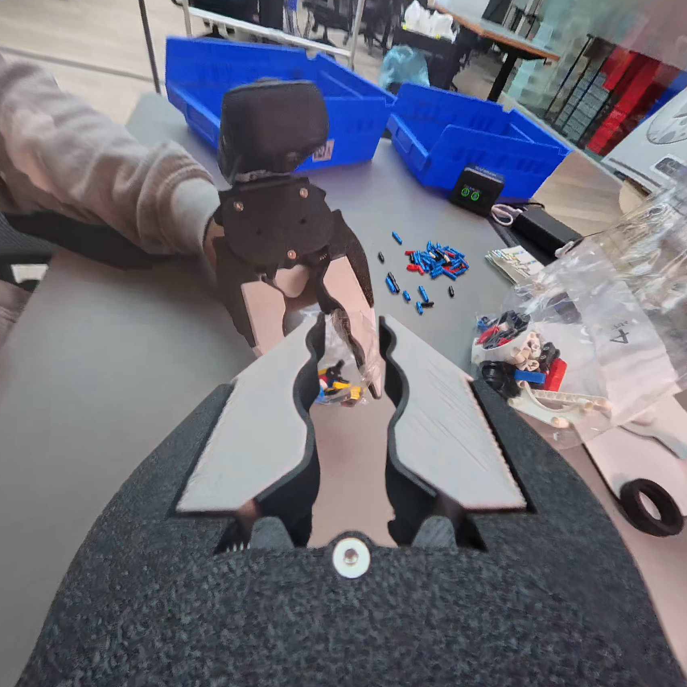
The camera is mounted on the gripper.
Tell me how far into the scene the spot at pixel (265, 81) sits, measured from the camera. In meters, please. A rough figure will do. 0.13 metres
How far into the scene is the spot at pixel (285, 52), counting from the camera (meters)? A rough figure will do. 0.58 metres
What is the Euclidean distance between the spot at pixel (360, 616) and the spot at pixel (308, 84) (meters)? A rough figure will do. 0.18 metres
Depth order question: does the spot at pixel (379, 167) come after the spot at pixel (605, 179) going away from the camera? (Y/N) N
What distance separates the spot at pixel (379, 167) from the spot at pixel (285, 52) (meters)? A rough figure will do. 0.25 metres
